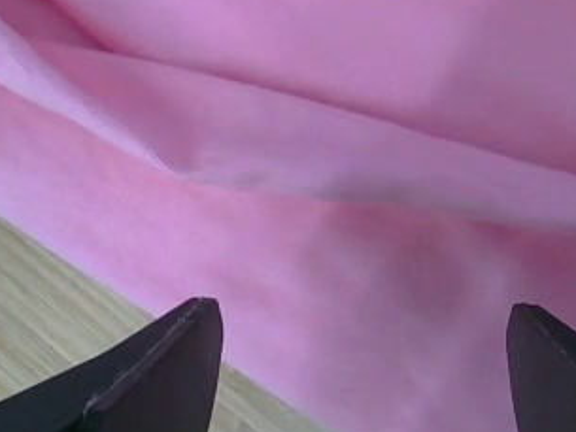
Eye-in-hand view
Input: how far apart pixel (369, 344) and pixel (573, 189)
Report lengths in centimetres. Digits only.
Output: 7.0
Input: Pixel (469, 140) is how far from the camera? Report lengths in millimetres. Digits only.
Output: 179
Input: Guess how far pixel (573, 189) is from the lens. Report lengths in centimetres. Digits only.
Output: 15.1
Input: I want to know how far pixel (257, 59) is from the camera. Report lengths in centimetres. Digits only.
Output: 19.5
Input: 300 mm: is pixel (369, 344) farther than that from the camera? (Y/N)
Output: N
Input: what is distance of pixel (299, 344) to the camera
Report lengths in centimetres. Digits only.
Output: 20.1
